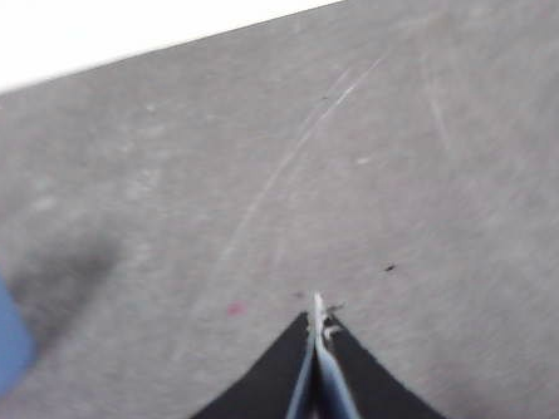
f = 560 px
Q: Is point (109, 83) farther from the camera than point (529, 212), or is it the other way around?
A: point (109, 83)
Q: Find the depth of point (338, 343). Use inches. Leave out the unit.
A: 4.3
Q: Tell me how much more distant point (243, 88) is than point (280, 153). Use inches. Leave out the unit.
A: 4.9
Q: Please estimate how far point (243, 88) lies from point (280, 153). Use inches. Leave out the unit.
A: 5.9
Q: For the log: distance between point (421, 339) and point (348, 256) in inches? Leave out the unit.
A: 2.9
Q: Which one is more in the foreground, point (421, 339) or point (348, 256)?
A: point (421, 339)
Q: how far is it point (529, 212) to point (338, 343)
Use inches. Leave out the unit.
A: 9.4
